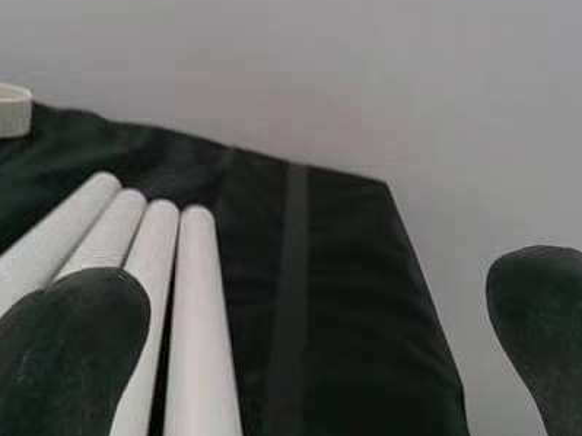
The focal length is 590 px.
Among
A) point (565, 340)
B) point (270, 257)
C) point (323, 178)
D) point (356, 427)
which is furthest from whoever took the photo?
point (323, 178)

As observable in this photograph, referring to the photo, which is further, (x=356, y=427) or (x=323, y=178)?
(x=323, y=178)

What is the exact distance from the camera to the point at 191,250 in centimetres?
32.6

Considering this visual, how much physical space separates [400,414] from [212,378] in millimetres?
102

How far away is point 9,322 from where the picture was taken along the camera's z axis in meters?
0.07

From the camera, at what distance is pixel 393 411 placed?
27.7 cm

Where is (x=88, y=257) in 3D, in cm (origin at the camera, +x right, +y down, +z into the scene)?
(-10.4, 2.1, 29.6)

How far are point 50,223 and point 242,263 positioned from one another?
11.7 centimetres

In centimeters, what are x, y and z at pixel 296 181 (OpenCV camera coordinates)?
(0.5, -3.2, 52.2)

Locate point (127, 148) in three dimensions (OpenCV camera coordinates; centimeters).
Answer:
(-14.0, -5.9, 49.5)

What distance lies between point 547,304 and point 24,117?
0.49m

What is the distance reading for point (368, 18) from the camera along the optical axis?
0.53 meters

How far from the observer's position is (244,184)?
1.595ft

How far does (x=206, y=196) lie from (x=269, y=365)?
0.634 ft

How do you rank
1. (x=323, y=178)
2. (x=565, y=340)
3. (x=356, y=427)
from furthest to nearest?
(x=323, y=178) → (x=356, y=427) → (x=565, y=340)

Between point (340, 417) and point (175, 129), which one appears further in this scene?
point (175, 129)

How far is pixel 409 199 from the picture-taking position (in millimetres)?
599

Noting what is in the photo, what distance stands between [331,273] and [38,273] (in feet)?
0.60

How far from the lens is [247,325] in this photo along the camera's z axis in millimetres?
309

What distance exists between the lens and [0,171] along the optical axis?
40.8 cm

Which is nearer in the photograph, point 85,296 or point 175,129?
point 85,296

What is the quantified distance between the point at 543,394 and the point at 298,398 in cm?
19.5

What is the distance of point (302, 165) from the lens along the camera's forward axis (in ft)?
1.85
